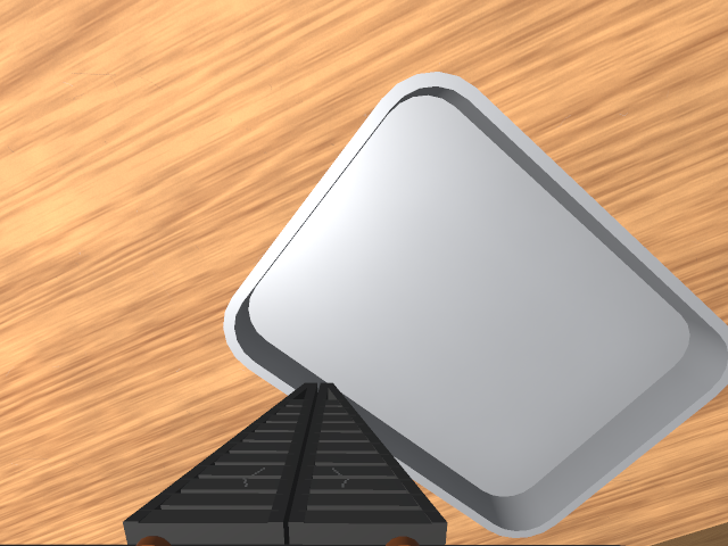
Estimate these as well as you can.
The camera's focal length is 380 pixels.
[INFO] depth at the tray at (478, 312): 0.231 metres
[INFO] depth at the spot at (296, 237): 0.218 metres
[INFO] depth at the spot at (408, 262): 0.222 metres
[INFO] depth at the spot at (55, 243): 0.223 metres
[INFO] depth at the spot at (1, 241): 0.223 metres
